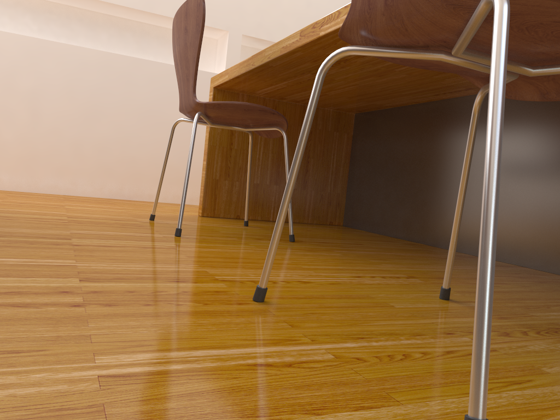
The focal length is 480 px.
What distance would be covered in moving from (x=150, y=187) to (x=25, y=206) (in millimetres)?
1052

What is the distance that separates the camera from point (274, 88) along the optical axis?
196 cm

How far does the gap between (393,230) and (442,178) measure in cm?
34

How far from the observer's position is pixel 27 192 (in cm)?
252

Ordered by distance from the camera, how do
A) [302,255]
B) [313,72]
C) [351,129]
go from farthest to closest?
[351,129]
[313,72]
[302,255]

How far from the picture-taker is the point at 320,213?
2.35 meters

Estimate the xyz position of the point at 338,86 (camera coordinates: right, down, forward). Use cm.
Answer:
(22, -46, 179)

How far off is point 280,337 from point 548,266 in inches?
45.3

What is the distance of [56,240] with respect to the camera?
1.07 m

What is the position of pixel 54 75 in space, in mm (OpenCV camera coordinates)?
(-1173, -700, 2528)

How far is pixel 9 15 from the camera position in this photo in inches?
103

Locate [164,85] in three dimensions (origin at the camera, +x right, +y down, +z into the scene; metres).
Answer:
(-0.66, -0.71, 2.76)

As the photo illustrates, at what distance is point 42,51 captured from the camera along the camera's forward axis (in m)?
2.50

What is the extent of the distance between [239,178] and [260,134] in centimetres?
43

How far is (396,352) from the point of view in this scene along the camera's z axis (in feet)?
1.79

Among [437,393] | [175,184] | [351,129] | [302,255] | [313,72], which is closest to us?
[437,393]

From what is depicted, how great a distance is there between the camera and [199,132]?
113 inches

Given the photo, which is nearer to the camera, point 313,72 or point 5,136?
point 313,72

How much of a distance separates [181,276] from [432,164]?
1314 millimetres

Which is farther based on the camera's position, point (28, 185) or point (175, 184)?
point (175, 184)

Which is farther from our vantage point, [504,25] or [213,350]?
[213,350]

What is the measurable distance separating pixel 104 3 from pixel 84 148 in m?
0.79

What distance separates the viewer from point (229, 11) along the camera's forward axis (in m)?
2.88
